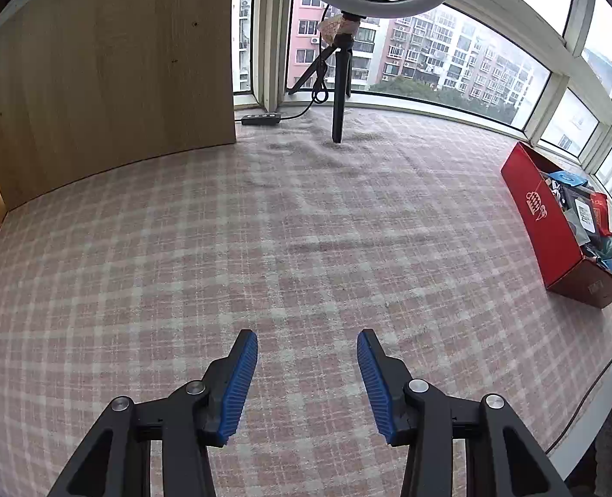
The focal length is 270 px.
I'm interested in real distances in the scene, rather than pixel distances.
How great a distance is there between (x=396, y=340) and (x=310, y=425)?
0.357 ft

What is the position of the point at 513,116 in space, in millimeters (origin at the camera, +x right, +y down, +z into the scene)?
(693, -461, 607)

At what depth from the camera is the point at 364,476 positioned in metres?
0.15

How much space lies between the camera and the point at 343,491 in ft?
0.47

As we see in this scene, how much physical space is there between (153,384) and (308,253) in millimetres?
201

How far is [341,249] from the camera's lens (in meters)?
0.28

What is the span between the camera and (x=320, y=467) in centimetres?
15.6

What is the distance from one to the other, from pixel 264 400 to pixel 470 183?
0.46m

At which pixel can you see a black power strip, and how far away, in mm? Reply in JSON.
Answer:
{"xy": [261, 118], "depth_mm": 423}

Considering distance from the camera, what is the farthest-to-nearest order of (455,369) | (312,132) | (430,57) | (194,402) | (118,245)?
(430,57)
(312,132)
(118,245)
(455,369)
(194,402)

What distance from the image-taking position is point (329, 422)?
0.591 feet

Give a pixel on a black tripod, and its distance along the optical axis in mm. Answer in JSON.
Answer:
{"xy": [337, 89], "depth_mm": 371}

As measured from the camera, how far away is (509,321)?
24.4 cm

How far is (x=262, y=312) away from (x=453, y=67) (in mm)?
710

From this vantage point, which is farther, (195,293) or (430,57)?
(430,57)

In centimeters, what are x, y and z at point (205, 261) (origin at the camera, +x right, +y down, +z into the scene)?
(-10.4, 1.2, 26.0)

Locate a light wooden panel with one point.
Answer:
[105,76]

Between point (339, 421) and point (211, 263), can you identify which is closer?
point (339, 421)

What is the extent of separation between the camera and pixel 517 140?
0.63m

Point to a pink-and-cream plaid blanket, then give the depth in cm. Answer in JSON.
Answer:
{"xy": [269, 241], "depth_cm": 28.2}

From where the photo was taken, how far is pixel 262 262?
26.5 cm
